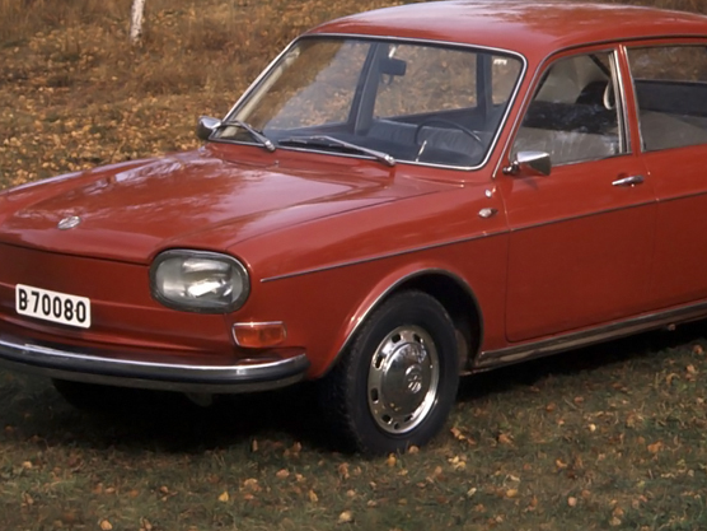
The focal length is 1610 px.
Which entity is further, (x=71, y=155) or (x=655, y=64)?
(x=71, y=155)

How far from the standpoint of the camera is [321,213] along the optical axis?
6.07m

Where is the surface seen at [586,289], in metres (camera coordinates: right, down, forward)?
(1.02, 0.11, 7.01)

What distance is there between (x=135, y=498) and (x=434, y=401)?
126 cm

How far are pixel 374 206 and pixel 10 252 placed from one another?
55.5 inches

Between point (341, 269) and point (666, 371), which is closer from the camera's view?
point (341, 269)

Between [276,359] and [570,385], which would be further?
[570,385]

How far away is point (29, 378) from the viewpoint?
299 inches

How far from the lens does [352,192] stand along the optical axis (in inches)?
251

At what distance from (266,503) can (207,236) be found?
3.26 feet

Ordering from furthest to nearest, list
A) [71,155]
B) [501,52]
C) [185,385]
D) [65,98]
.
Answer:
[65,98] → [71,155] → [501,52] → [185,385]

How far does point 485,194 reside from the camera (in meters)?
6.56

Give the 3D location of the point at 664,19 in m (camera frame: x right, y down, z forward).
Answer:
(1.50, -1.19, 7.71)

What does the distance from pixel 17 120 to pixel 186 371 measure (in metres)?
11.7

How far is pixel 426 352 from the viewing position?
20.9 ft

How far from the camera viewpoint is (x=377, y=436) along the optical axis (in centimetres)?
628

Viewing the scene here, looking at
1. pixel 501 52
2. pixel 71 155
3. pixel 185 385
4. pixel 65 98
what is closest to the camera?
pixel 185 385

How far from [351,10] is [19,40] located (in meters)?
4.81

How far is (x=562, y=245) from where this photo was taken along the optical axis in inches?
270

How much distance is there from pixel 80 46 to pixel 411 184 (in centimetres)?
1619

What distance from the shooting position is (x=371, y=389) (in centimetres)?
625

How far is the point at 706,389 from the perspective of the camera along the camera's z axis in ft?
24.5

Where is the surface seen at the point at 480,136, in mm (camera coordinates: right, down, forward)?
(534, -542, 6781)
